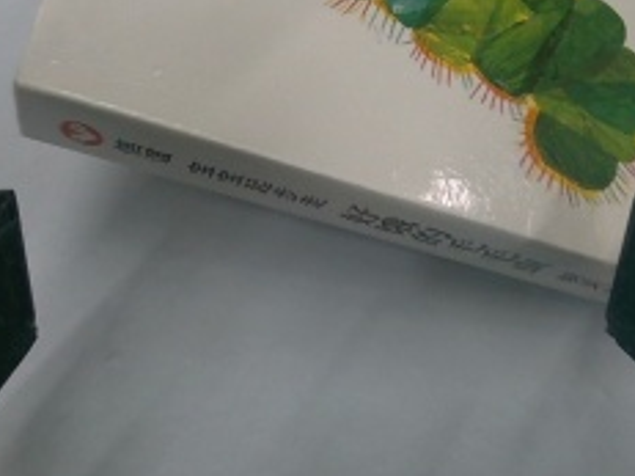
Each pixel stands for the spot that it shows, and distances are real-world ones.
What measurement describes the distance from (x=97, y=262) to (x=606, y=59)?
0.330 feet

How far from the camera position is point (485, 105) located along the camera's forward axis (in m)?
0.093

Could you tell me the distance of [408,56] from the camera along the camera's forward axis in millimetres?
92

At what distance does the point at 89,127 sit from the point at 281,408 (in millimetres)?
61

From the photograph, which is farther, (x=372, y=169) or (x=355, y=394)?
(x=355, y=394)

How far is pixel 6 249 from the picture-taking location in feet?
0.253

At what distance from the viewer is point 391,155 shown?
8.7 centimetres

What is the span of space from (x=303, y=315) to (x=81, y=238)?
4.8 centimetres

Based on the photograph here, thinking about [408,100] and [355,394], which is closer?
[408,100]

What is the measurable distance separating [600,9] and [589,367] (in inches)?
2.65

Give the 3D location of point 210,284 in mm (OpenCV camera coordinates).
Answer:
(-22, 9, 119)

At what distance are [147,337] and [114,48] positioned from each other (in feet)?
0.186

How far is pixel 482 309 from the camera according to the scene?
0.123 m

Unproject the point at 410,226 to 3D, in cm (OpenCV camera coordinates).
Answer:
(1.4, -0.2, 9.3)

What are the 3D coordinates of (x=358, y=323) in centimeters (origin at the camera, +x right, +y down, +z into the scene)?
(0.8, 1.7, 11.9)

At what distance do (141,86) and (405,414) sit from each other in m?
0.075

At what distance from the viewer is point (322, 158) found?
8.4 cm

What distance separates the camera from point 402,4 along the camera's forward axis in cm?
9.4

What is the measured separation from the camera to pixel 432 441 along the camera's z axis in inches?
4.44

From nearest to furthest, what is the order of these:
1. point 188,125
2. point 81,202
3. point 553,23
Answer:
point 188,125
point 553,23
point 81,202

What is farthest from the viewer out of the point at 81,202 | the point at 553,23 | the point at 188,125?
the point at 81,202

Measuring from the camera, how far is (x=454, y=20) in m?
0.096
